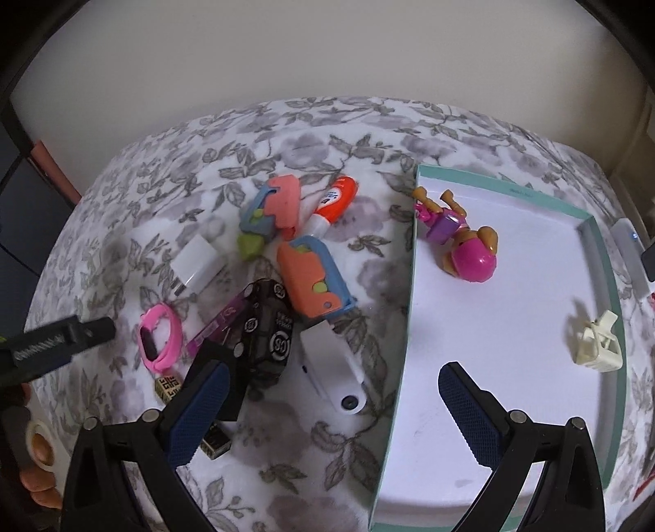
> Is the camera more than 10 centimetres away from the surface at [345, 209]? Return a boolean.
true
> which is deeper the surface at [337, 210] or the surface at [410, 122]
the surface at [410, 122]
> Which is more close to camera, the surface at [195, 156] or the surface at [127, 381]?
the surface at [127, 381]
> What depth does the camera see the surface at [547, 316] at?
15.7 centimetres
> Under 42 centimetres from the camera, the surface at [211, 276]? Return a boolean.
true
